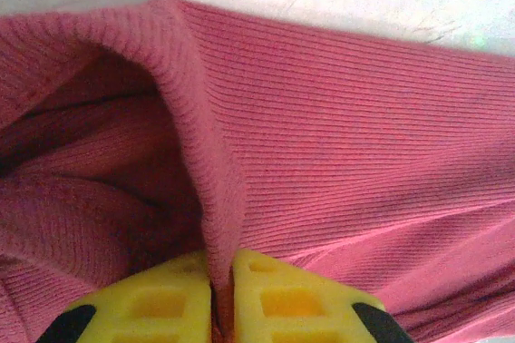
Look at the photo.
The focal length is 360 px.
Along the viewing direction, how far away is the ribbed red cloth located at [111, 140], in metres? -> Roughly 0.078 m from the viewpoint.
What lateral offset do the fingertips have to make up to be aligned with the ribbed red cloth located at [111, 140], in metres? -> Probably 0.025 m left.
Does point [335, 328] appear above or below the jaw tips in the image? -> Point [335, 328] appears below the jaw tips in the image.
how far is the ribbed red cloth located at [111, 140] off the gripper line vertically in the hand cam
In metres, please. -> Jog 0.037 m up.
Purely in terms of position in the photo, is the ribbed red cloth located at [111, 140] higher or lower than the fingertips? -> The ribbed red cloth located at [111, 140] is higher in the photo.
